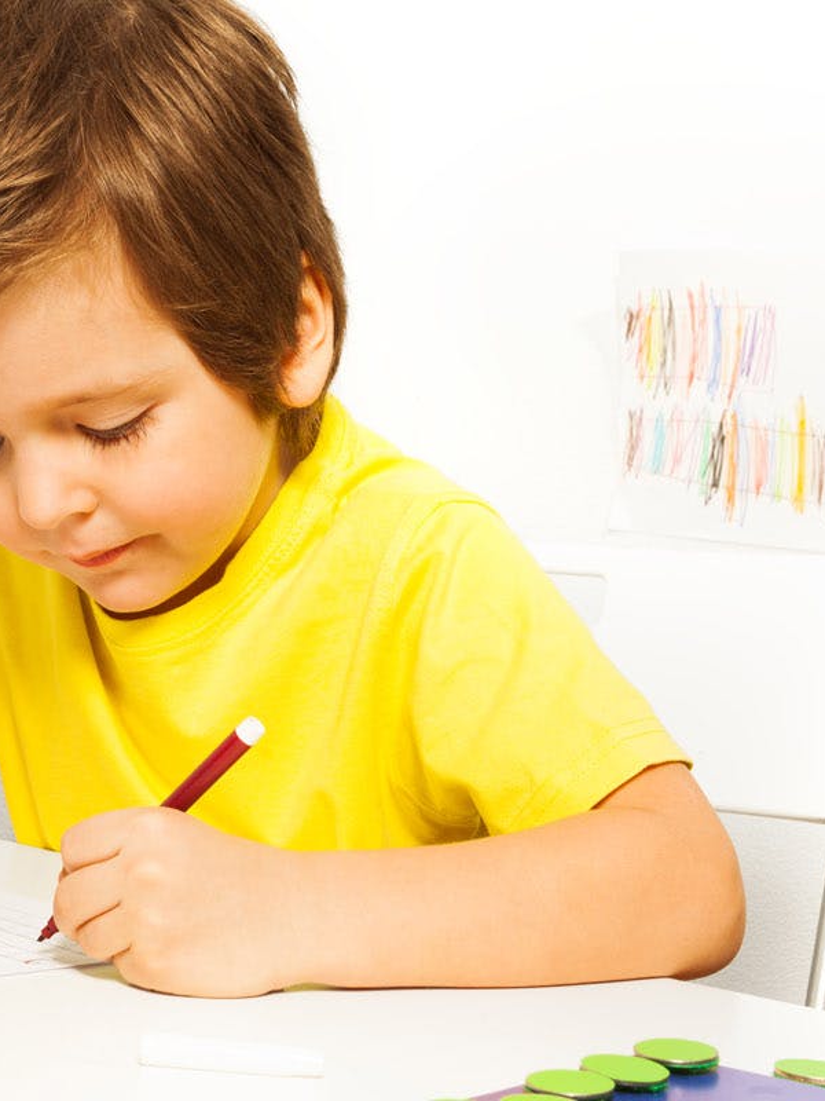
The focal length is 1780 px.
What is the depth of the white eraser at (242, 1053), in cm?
53.4
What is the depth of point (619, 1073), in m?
0.505
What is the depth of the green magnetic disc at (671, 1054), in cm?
52.7
